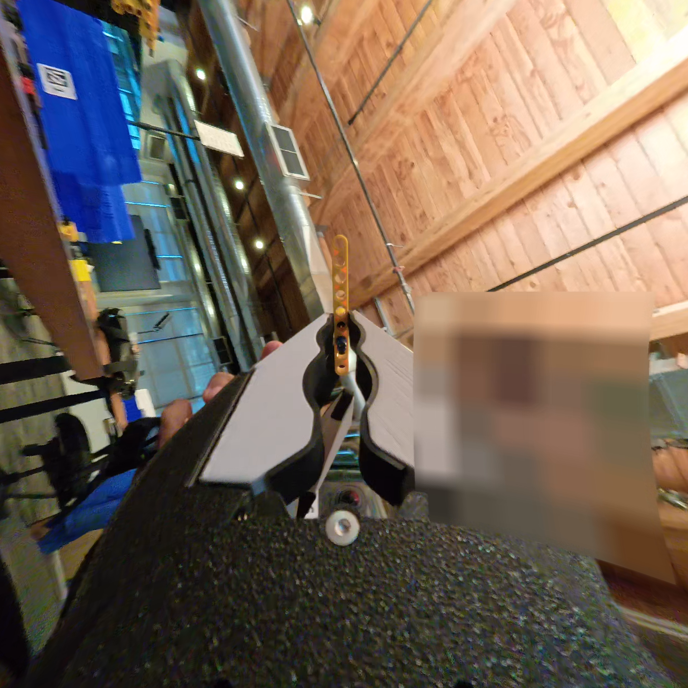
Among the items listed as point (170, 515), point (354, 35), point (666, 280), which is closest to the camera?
point (170, 515)

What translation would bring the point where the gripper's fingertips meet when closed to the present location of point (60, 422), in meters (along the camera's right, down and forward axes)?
(-1.694, 0.484, 1.570)

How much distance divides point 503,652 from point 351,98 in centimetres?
438.9

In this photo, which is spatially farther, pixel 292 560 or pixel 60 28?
pixel 60 28

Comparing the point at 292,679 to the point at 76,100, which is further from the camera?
the point at 76,100

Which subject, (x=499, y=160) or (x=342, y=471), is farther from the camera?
(x=342, y=471)

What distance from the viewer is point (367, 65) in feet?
10.188

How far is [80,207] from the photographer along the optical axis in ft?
1.518

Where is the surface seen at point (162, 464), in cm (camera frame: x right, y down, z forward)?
(-4.2, 2.8, 6.6)

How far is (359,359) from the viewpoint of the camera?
0.104 m

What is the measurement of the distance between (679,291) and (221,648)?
2.696 metres

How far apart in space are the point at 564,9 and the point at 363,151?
65.17 inches

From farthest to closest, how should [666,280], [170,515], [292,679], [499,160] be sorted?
[499,160]
[666,280]
[170,515]
[292,679]

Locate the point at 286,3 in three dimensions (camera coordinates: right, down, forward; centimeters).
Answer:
(-71.3, -419.9, 355.5)

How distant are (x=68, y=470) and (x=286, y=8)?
5.364m

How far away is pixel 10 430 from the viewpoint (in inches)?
102.86

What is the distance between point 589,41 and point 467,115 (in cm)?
80.8

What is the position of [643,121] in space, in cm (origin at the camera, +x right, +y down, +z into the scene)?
(180.8, -134.6, 174.5)

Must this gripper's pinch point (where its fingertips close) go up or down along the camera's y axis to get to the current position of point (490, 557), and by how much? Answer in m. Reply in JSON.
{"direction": "down", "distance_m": 0.050}

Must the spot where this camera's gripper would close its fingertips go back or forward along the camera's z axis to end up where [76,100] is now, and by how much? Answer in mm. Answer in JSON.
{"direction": "forward", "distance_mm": 258}

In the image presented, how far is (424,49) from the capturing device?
2.262 meters

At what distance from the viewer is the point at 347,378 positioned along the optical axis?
3175 mm

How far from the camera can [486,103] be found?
2.342m

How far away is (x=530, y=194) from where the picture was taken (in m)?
2.239

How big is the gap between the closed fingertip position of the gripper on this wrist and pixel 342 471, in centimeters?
337.6

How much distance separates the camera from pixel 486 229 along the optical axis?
253.3 centimetres
